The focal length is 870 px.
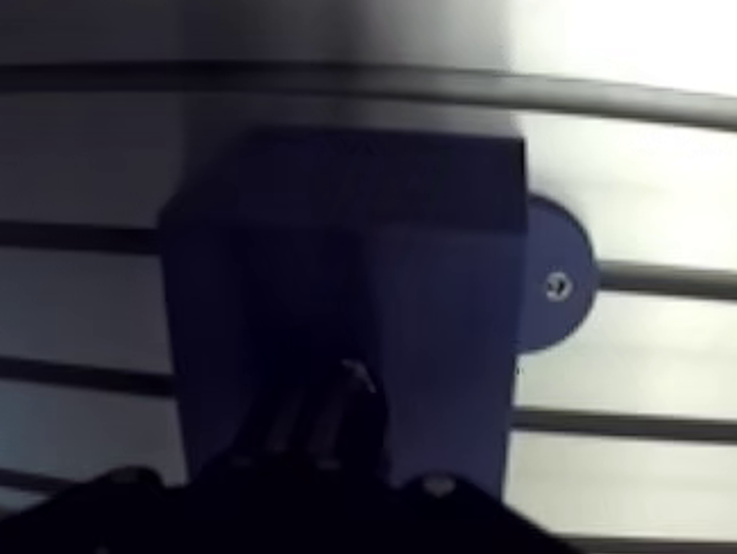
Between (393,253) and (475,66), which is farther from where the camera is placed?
(475,66)

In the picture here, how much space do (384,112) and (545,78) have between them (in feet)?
0.141

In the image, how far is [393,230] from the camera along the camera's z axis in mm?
166

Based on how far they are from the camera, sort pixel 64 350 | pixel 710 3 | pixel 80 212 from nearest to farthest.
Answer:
pixel 710 3 < pixel 80 212 < pixel 64 350

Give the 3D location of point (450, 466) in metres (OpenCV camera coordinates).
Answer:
(0.017, 0.041, 0.185)

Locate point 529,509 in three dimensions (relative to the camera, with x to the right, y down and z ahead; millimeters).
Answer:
(52, 76, 274)

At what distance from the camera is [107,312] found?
0.878ft

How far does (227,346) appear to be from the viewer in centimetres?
18.1

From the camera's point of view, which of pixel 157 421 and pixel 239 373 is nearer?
pixel 239 373

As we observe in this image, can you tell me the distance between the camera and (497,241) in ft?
0.537

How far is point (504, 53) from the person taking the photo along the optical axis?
215 mm

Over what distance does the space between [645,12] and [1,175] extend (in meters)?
0.193

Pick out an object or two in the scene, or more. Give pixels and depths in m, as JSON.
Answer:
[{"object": "small screw", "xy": [558, 282], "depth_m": 0.231}]

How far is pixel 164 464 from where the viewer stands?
290 millimetres

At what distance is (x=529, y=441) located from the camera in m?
0.263

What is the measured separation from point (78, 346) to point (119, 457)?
0.044 meters

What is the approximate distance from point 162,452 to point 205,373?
4.58 inches

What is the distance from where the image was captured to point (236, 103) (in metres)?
0.232
